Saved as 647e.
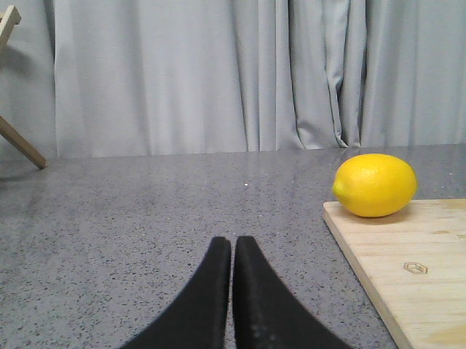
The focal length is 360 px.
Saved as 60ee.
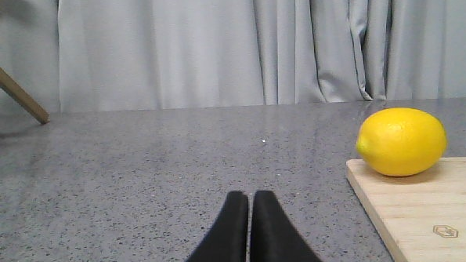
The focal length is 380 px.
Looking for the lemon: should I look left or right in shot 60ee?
right

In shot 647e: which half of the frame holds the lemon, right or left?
right

